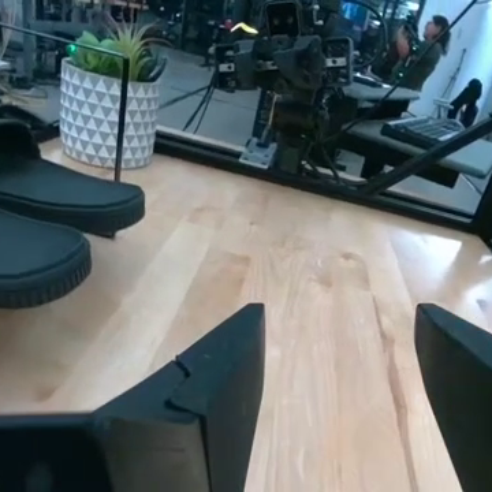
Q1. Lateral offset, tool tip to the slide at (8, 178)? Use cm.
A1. 25.6 cm left.

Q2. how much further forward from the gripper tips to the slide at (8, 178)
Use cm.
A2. About 26.3 cm.

